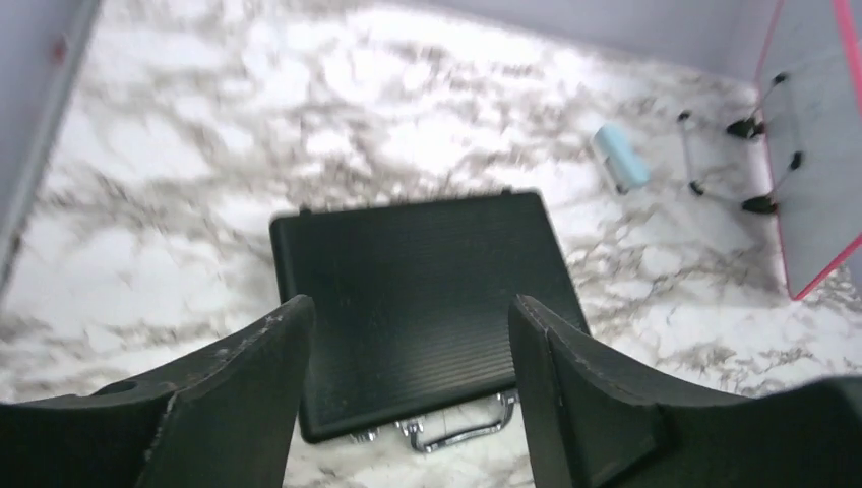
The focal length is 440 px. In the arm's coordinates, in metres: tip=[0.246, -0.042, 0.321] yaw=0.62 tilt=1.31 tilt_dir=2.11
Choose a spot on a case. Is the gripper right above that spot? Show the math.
Case: pixel (417, 264)
Where the gripper would land: (341, 391)
Error right in the picture: about 0.063 m
Error up in the picture: about 0.120 m
Picture right, in the arm's axes = (cos(yaw), sin(yaw)) = (cos(0.62), sin(0.62)) = (0.814, 0.581)
Picture up, in the arm's axes = (-sin(yaw), cos(yaw)) = (-0.581, 0.814)
Move = error right * picture right + error up * picture up = 0.063 * (0.814, 0.581) + 0.120 * (-0.581, 0.814) = (-0.018, 0.134) m
New position = tip + move = (0.246, -0.042) + (-0.018, 0.134) = (0.228, 0.092) m
Length of the move = sqrt((-0.018)^2 + 0.134^2) = 0.135 m
Lined up (within 0.02 m)? 0.135 >= 0.02, so no
